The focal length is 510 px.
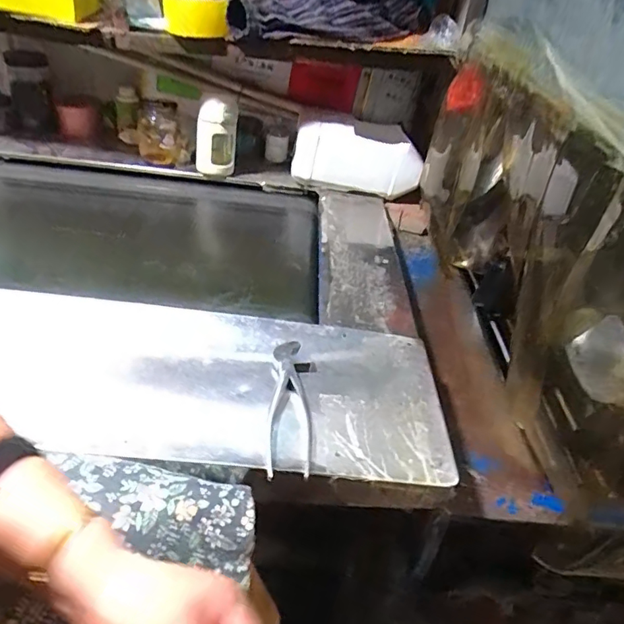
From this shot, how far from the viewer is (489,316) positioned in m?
0.892

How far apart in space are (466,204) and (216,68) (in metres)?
0.578

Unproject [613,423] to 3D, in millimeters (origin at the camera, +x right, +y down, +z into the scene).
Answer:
(406, 151, 689)

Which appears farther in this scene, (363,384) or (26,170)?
(26,170)

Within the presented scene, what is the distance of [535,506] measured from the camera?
57.2cm

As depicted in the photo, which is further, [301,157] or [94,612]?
[301,157]

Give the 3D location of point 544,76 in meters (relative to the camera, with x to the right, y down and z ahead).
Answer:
(0.301, -0.305, 0.662)

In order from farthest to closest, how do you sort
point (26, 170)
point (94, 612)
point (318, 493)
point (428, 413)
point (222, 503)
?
point (26, 170) > point (428, 413) > point (318, 493) > point (222, 503) > point (94, 612)

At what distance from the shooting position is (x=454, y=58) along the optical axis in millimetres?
852

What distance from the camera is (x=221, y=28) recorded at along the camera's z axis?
82.6 centimetres

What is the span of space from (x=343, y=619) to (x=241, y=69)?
104.6 cm

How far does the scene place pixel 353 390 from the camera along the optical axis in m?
0.578

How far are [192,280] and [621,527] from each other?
0.639 metres

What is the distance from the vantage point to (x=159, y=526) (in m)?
0.393

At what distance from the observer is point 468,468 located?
0.608 metres

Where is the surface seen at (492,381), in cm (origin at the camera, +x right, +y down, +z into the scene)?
(25.7, 9.9, 72.9)

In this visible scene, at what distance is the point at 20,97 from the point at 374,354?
3.163 ft

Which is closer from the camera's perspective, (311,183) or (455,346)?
(455,346)

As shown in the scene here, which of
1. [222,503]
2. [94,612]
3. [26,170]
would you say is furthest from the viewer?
[26,170]

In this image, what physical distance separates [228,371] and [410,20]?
0.786m

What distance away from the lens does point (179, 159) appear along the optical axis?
1078 mm

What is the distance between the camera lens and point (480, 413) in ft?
2.188

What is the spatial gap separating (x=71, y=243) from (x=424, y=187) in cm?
68.8
